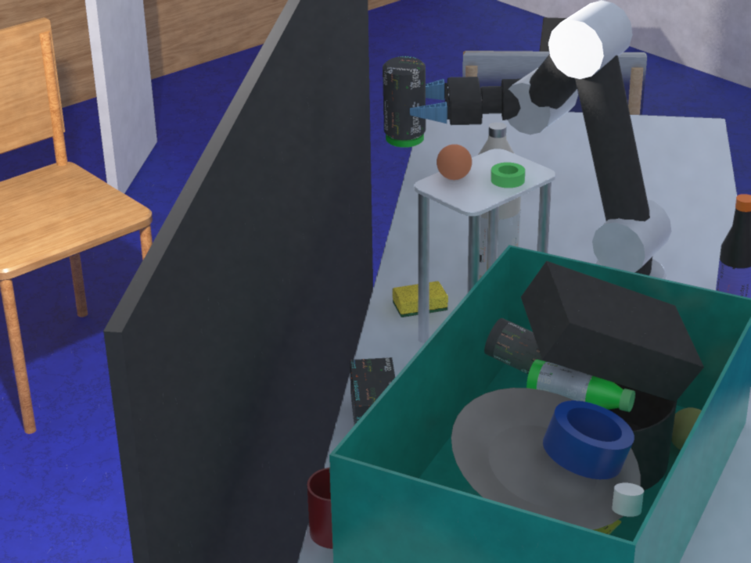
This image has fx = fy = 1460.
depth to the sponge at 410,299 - 253 cm
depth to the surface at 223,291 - 201 cm
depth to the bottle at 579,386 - 204 cm
